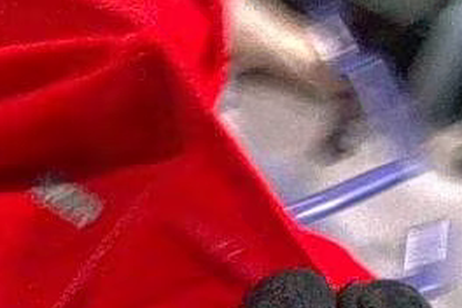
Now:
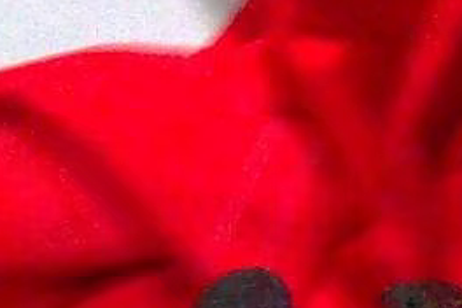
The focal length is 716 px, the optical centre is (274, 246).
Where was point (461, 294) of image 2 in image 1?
on the gripper
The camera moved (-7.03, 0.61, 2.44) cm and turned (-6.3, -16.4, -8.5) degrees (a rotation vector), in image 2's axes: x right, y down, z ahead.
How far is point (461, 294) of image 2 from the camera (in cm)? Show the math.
Match in image 1: it moves with the camera, so can't triangulate
Estimated depth ≈ 8.4 cm
